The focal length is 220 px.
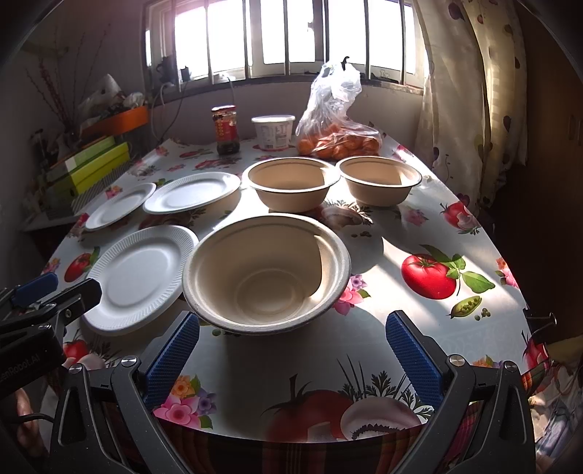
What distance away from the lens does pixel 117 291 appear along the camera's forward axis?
0.663 feet

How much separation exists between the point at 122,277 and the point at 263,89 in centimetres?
72.8

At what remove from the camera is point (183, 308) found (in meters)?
0.19

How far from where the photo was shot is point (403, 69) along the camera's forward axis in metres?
0.55

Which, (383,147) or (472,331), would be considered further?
(383,147)

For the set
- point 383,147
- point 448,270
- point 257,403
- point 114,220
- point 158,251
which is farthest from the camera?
point 383,147

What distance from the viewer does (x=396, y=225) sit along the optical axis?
27.9 centimetres

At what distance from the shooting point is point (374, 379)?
134mm

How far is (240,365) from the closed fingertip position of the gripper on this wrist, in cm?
6.8

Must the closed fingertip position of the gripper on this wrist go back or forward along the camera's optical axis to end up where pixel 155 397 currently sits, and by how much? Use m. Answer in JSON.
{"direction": "back", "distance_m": 0.073}

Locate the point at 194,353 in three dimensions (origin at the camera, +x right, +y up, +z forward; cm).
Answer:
(-7.9, -8.6, 15.6)

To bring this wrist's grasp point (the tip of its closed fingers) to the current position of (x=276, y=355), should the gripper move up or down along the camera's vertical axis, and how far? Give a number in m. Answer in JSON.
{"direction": "down", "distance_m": 0.045}

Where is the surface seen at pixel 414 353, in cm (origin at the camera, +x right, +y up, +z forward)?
(5.1, -4.4, 7.6)

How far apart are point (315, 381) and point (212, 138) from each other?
817 millimetres

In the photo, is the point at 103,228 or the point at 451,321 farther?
the point at 103,228

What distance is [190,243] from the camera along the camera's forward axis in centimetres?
24.5

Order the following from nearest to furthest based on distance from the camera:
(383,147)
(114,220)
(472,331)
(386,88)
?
(472,331) < (114,220) < (383,147) < (386,88)

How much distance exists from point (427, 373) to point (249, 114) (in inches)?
32.96

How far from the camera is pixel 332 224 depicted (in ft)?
0.93

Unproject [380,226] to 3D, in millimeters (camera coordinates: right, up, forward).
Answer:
(118, 29, 279)

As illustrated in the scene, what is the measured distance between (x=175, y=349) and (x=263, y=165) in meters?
0.30

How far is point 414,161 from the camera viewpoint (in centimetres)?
41.9

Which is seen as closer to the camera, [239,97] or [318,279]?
[318,279]

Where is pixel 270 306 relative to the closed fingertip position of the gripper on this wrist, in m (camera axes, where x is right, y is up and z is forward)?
(-0.019, -0.014, 0.062)

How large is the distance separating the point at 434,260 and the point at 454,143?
0.45 m

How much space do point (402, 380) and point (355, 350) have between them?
0.150ft

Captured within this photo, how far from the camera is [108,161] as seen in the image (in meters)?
0.50
